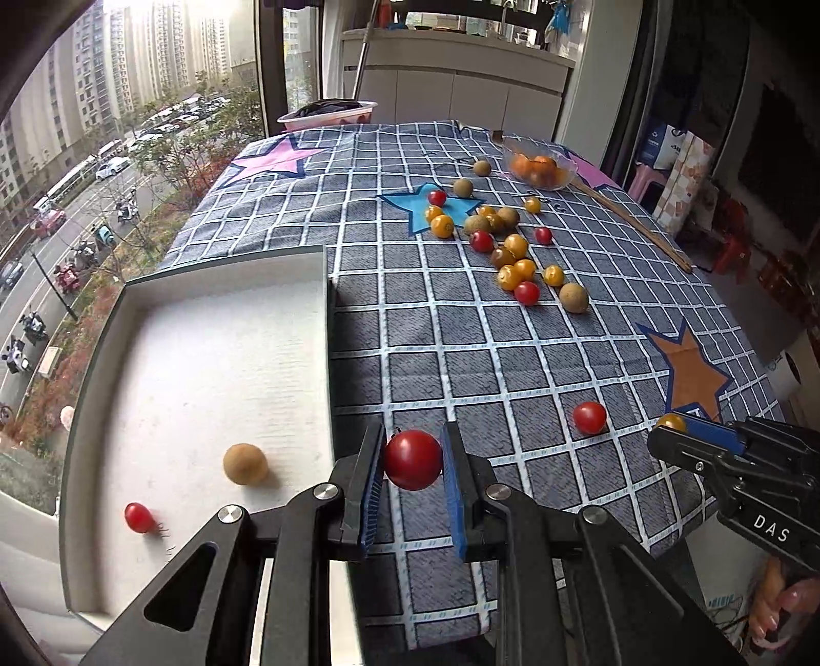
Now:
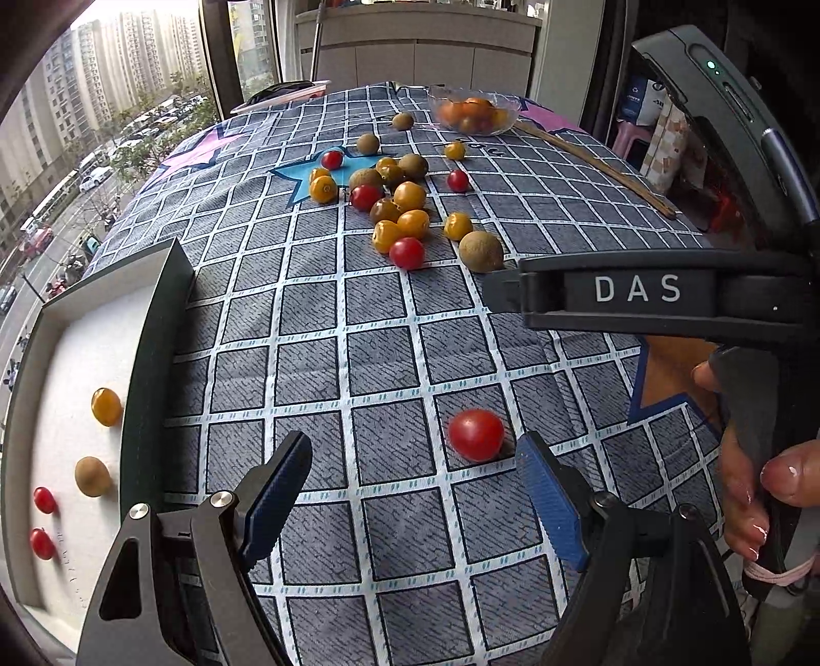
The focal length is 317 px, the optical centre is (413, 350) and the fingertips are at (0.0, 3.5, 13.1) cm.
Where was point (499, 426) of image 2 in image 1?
[604, 411]
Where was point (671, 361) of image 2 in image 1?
[687, 381]
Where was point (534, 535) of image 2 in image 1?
[622, 482]
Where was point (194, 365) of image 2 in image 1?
[362, 361]
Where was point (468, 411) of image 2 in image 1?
[584, 403]
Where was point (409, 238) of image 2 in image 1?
[528, 282]
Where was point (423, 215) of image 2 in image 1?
[532, 264]
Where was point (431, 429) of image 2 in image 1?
[560, 414]
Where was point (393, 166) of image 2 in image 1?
[494, 215]
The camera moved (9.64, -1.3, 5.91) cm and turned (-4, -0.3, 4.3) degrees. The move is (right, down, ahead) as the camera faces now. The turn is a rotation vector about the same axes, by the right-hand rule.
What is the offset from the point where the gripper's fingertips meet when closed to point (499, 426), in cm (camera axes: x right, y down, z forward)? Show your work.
Match in image 1: (604, 411)
Lens distortion: too large to triangulate
Depth ≈ 12.5 cm
Right of the camera ≈ 3.6 cm
Down from the camera ≈ 3.1 cm
From the fingertips = (right, down, depth) − fingertips = (3.6, 3.1, 12.5) − (0.0, 3.5, 13.1) = (3.6, -0.4, -0.6) cm
Would the fingertips close on that exact spot? maybe
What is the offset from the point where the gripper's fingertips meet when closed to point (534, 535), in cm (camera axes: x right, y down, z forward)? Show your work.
Match in image 1: (622, 482)
Lens distortion: too large to triangulate
Depth ≈ 11.2 cm
Right of the camera ≈ 5.2 cm
Down from the camera ≈ 8.0 cm
From the fingertips = (right, down, depth) − fingertips = (5.2, 8.0, 11.2) − (0.0, 3.5, 13.1) = (5.2, 4.5, -1.9) cm
Would the fingertips close on that exact spot? no
